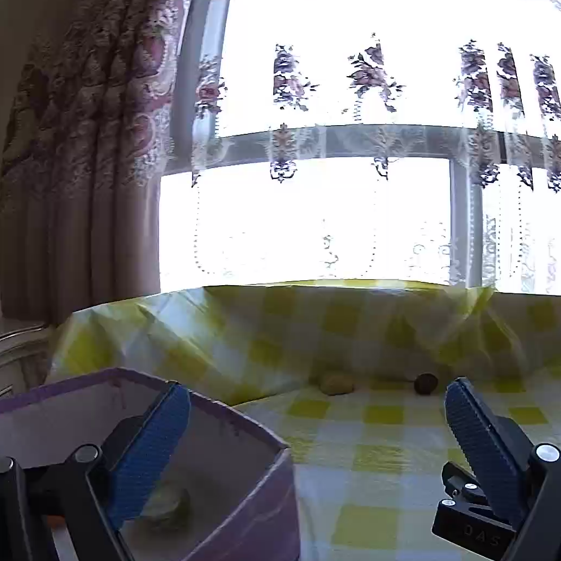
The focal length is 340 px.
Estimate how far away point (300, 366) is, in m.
0.59
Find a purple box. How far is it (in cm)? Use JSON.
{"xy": [230, 547], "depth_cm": 13.4}
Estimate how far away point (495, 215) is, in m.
0.61
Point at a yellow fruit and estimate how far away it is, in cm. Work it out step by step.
Pixel: (337, 383)
Endpoints: (318, 383), (355, 383)
Size in the image = 355 - 318 = 37 px
Real size ~ 6.3 cm
Depth = focal length * real size / size in the image = 340 * 6.3 / 37 = 57.9 cm
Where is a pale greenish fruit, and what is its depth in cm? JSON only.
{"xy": [165, 511], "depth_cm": 21.8}
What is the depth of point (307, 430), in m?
0.43
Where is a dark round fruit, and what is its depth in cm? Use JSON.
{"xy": [425, 383], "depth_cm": 53.7}
